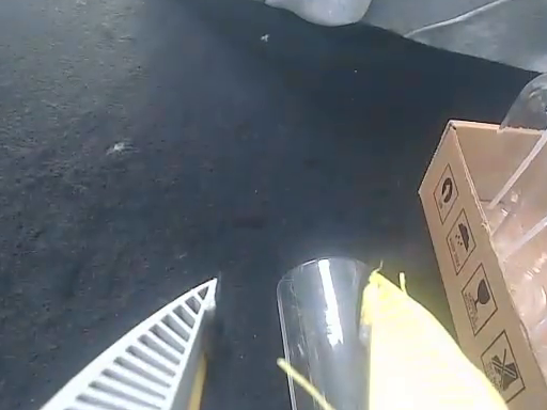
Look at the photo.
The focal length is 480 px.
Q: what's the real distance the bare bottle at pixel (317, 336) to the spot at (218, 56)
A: 0.242 m.
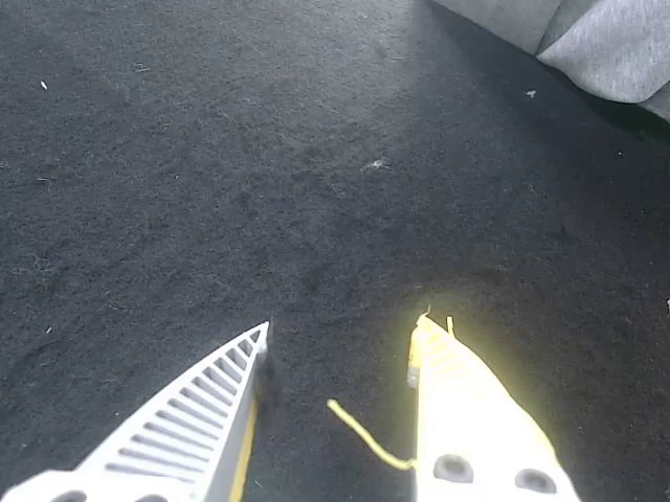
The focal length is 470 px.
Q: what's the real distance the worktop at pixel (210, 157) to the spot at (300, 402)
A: 0.143 m.
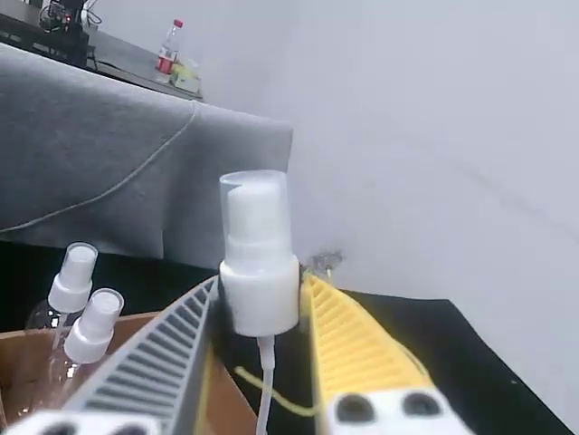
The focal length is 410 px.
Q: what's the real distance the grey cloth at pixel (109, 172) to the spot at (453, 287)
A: 0.833 m.
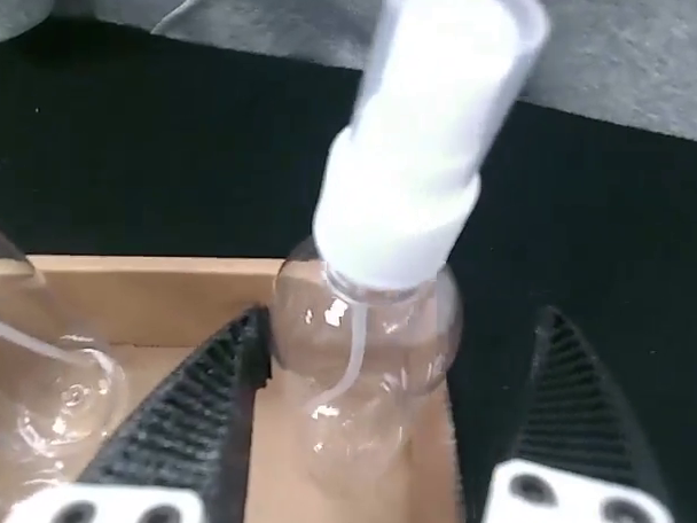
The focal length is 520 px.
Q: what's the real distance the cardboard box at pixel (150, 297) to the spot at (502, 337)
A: 0.129 m.
